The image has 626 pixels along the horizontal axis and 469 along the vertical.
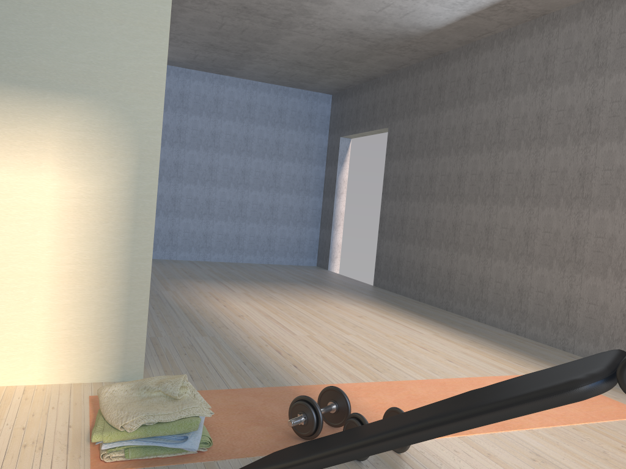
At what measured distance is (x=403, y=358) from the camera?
3.59m

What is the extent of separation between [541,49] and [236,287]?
3765 millimetres

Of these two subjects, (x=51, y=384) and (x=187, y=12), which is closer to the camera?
(x=51, y=384)

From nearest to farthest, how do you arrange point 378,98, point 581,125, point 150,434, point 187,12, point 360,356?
point 150,434
point 360,356
point 581,125
point 187,12
point 378,98

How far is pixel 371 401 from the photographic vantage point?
2.71 metres

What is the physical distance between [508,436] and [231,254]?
6223 mm

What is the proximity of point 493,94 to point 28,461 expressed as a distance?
479 cm

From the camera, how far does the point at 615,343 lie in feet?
12.6

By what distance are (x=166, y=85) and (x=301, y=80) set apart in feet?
6.32

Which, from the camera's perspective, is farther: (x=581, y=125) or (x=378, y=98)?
(x=378, y=98)

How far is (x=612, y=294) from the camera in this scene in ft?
12.8

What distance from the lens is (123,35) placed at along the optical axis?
8.40 ft

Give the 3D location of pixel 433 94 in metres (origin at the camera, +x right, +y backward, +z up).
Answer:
(1.35, -6.10, 1.58)

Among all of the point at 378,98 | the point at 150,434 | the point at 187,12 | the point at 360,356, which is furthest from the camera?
the point at 378,98

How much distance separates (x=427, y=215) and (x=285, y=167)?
3.07 metres

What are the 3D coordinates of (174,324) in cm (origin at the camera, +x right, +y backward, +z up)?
(-101, -396, -66)

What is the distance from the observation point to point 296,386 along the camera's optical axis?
284 cm

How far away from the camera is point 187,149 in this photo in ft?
25.8

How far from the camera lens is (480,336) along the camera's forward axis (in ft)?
14.8

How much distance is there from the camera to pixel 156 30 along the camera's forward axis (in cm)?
261

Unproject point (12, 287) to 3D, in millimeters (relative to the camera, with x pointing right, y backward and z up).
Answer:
(-1366, -2465, -240)

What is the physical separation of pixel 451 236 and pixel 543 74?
1.80 m

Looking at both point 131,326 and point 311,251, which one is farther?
point 311,251
